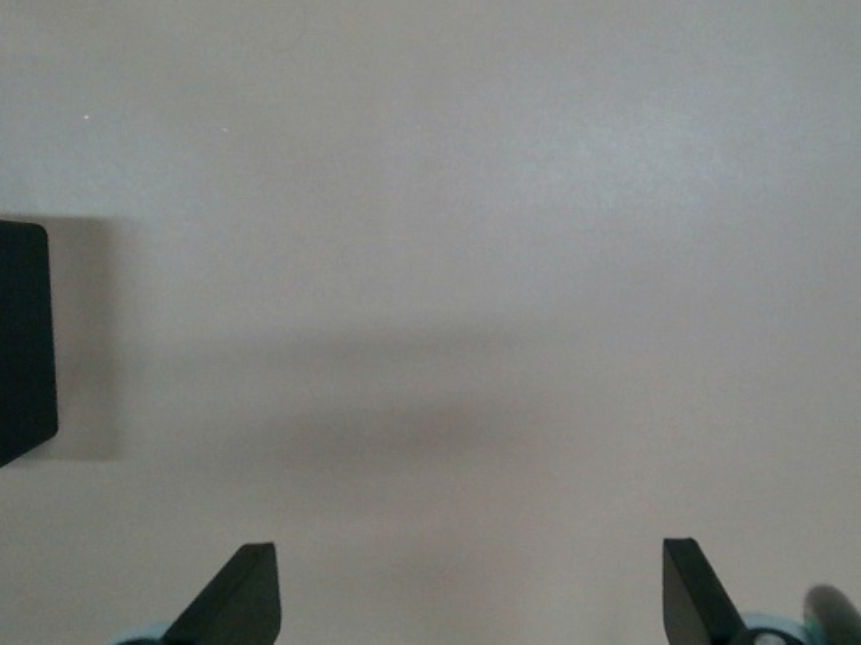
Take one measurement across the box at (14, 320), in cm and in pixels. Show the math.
True size ~ 22.0 cm
Opposite edges: (14, 222), (14, 460)
Apparent size = 460 - 222 = 238 px
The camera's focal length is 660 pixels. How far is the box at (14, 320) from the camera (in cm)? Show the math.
Distance from the camera = focal length * true size / apparent size = 660 * 22.0 / 238 = 61.0 cm
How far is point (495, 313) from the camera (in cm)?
64.4
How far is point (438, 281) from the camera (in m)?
0.641
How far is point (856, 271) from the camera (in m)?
0.630
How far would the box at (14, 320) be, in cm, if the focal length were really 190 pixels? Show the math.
Distance from the camera = focal length * true size / apparent size = 190 * 22.0 / 238 = 17.6 cm
